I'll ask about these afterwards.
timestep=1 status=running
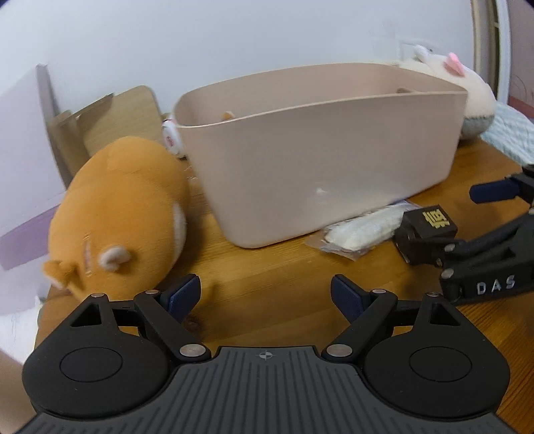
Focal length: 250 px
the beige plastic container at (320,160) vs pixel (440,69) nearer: beige plastic container at (320,160)
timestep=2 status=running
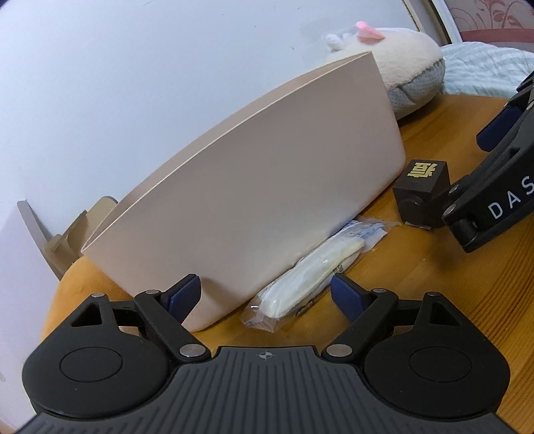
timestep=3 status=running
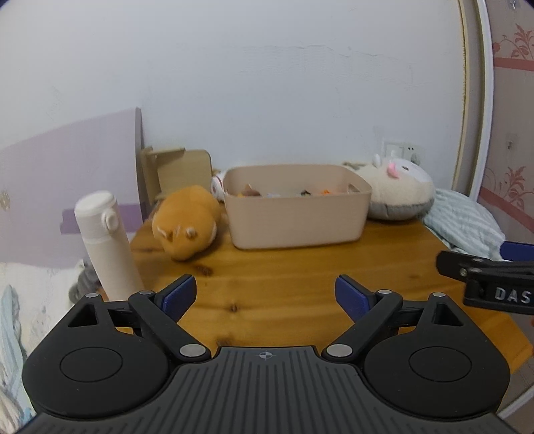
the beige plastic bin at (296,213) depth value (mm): 443
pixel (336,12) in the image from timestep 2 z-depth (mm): 441
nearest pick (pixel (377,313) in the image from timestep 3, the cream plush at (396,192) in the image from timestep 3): pixel (377,313) in the image from timestep 3
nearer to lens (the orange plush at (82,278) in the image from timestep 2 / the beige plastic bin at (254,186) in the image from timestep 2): beige plastic bin
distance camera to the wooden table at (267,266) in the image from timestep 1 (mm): 201
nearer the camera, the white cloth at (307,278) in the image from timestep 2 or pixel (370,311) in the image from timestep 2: pixel (370,311) in the image from timestep 2
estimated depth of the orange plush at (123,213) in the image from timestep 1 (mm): 146
